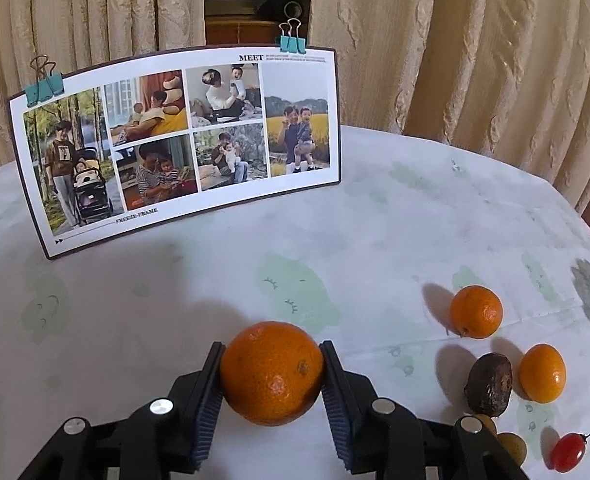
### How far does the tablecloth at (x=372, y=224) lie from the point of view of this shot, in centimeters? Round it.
about 27 cm

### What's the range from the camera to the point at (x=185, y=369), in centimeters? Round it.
about 15 cm

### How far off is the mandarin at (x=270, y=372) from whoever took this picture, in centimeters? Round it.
about 9 cm

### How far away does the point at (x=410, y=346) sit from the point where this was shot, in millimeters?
about 175 mm

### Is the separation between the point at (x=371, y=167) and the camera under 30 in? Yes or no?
yes

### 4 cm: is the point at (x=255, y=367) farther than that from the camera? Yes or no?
yes

